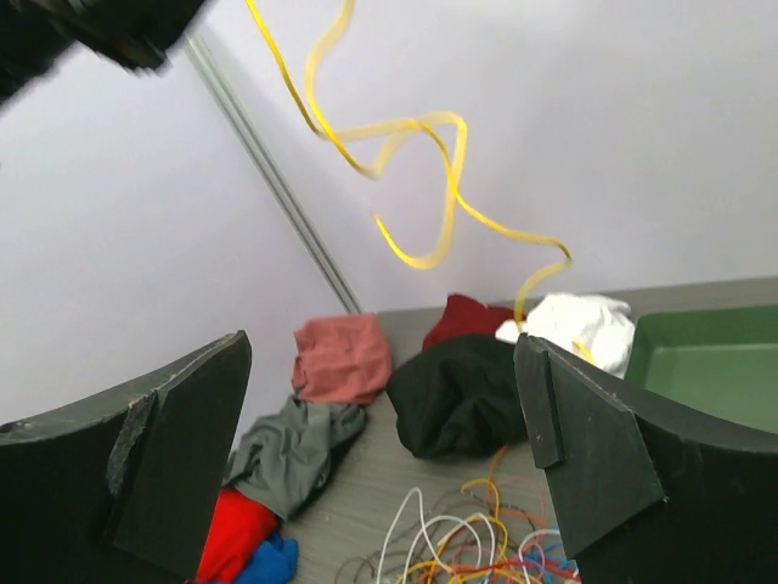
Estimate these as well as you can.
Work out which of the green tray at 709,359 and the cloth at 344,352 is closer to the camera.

The green tray.

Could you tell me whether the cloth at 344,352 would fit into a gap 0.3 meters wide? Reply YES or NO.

YES.

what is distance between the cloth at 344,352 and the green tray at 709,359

21 inches.

